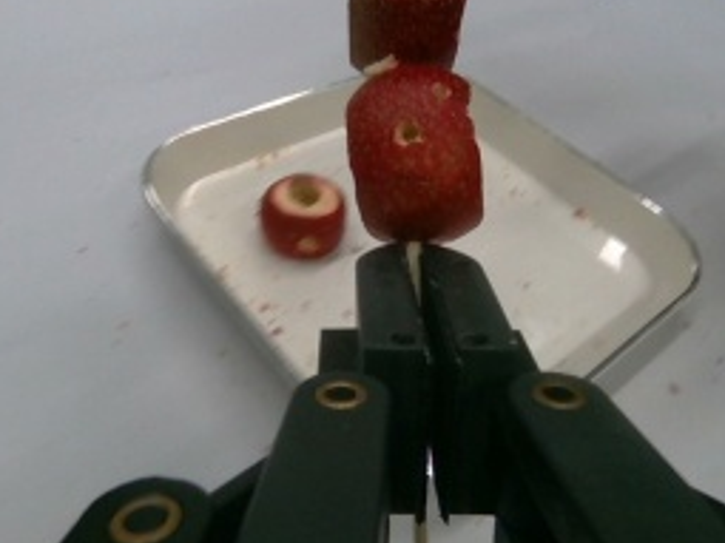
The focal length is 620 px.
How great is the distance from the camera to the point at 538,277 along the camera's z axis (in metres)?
0.215

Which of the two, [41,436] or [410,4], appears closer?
[410,4]

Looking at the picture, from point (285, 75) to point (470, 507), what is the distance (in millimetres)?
247

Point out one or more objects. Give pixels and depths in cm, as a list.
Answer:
- white tray [658,243]: 22.4 cm
- thin wooden skewer [410,257]: 10.0 cm

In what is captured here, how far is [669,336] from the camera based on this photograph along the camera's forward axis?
210 mm

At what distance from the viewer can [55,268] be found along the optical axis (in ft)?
0.629

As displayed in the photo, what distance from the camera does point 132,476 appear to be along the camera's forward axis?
152 mm

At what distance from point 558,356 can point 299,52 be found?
19.5 cm

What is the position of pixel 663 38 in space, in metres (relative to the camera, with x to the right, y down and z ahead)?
(0.183, -0.142, 0.375)

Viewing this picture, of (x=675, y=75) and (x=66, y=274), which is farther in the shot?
(x=675, y=75)

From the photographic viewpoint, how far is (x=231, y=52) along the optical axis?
292 millimetres

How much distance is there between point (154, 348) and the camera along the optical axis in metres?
0.178

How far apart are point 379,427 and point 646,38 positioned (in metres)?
0.384

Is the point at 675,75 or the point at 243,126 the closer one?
the point at 243,126

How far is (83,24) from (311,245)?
0.188 m

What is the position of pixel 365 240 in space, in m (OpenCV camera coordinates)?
(0.001, -0.011, 0.213)

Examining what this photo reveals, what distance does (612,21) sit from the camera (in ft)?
1.246

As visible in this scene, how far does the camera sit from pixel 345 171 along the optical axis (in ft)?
0.786
